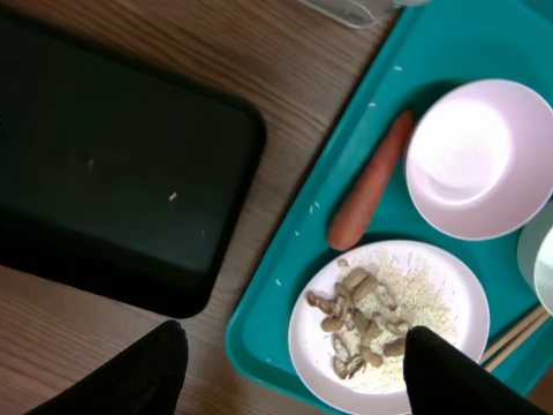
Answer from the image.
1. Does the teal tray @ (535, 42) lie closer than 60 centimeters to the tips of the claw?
Yes
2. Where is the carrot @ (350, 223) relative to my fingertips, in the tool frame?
4.4 centimeters to the right; 7.4 centimeters down; 20.1 centimeters forward
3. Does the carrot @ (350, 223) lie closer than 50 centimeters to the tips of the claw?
Yes
